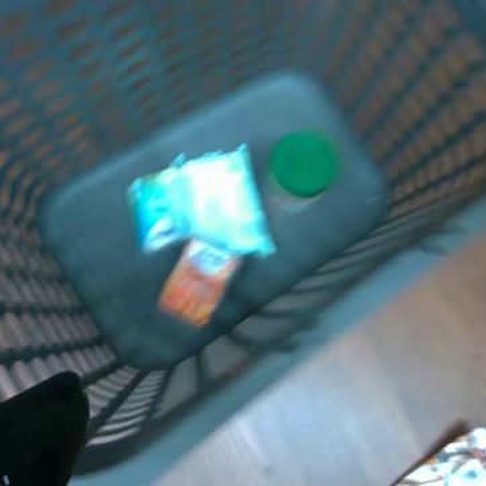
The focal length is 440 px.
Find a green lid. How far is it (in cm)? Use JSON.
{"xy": [305, 157], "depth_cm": 43.5}
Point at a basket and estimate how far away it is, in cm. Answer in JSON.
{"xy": [45, 99], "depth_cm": 35.6}
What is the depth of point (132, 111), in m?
0.436
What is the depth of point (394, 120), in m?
0.464
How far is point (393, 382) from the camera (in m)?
0.519
